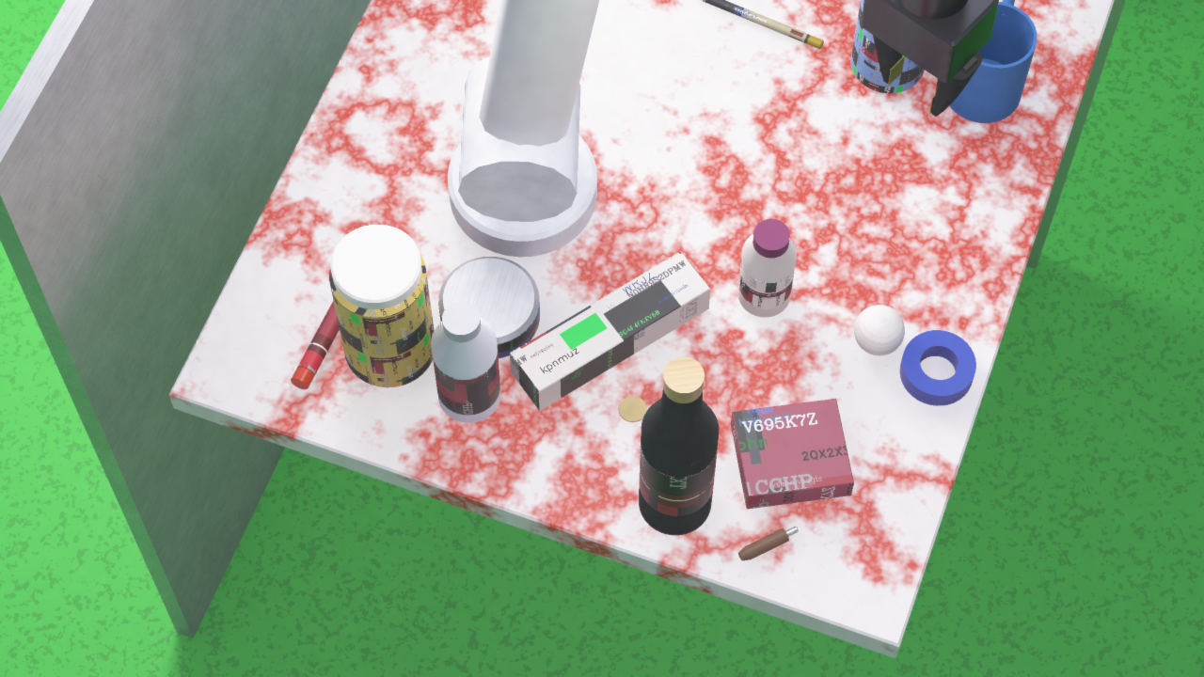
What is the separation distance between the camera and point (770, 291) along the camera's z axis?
197.3 centimetres

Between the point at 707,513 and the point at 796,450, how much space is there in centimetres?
8.9

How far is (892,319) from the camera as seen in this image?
196.5cm

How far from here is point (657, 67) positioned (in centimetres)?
213.2

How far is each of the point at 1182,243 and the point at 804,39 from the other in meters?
0.829

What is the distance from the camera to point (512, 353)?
1954 mm

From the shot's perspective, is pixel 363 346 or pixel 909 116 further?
pixel 909 116

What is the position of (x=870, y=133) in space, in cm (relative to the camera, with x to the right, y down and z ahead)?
(23.9, -18.2, 209.9)

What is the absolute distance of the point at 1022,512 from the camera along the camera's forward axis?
261.8cm

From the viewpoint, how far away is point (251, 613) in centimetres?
256.2

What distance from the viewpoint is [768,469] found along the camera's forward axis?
1918mm

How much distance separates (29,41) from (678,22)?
1086 mm

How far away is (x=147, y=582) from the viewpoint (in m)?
2.579

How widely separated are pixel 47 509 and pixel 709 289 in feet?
3.209

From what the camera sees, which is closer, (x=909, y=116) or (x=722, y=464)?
(x=722, y=464)

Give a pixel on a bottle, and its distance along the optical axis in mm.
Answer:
(767, 269), 1946 mm

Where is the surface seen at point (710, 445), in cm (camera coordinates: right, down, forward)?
(8.3, 8.1, 179.8)

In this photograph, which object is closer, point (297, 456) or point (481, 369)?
point (481, 369)
